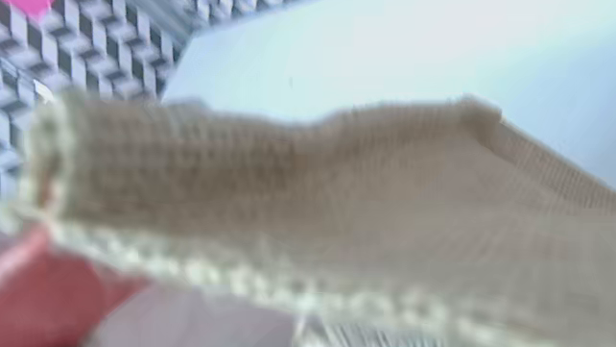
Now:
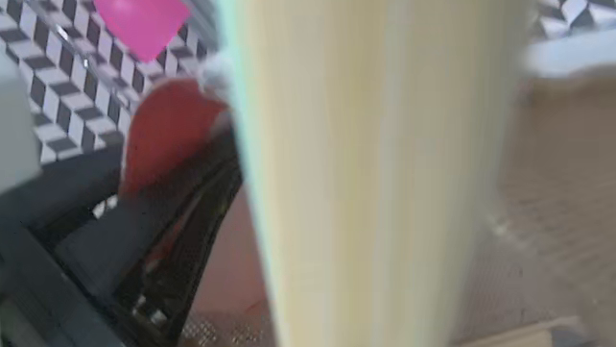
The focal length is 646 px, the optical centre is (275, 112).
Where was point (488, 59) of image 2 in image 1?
moved
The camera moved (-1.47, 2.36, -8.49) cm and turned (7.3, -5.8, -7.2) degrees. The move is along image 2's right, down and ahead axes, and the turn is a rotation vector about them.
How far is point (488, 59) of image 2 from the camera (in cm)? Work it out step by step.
Match in image 1: it moved, so can't triangulate
Depth by eye ≈ 3.8 cm
